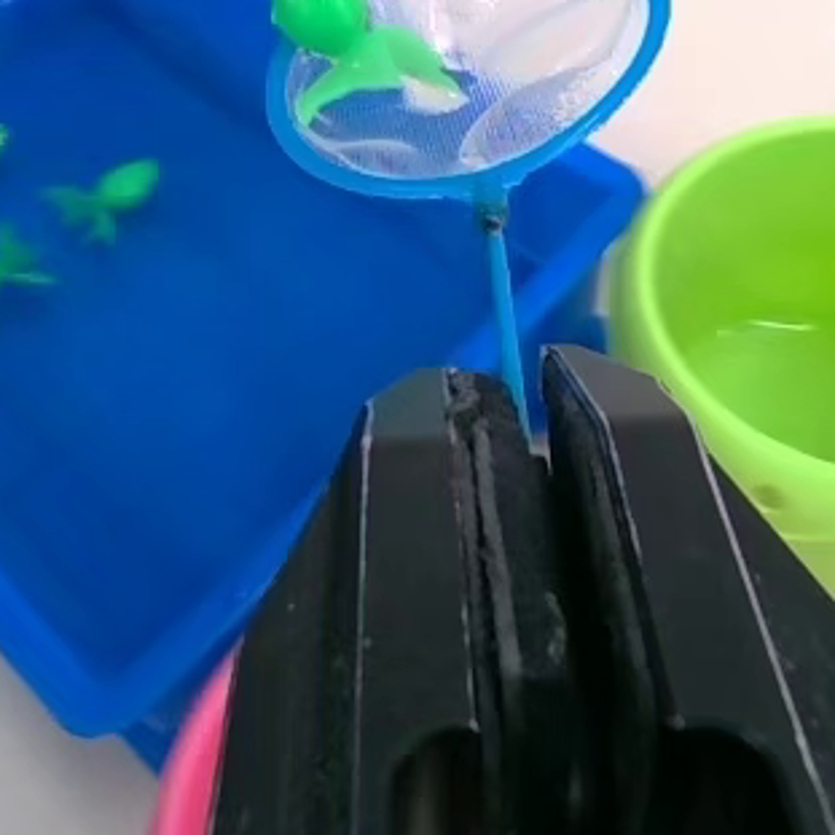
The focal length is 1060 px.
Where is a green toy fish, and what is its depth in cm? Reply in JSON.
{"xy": [127, 189], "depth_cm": 35.9}
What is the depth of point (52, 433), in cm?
31.1
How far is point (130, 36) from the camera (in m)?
0.420
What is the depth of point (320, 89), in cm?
18.9
